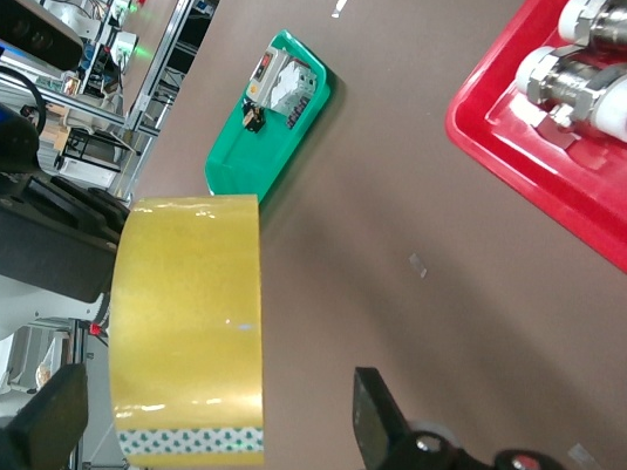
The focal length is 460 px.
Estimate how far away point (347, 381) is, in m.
0.503
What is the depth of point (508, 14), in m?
0.454
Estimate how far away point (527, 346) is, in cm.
35.1
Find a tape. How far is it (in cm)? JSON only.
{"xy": [188, 327], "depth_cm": 14.7}
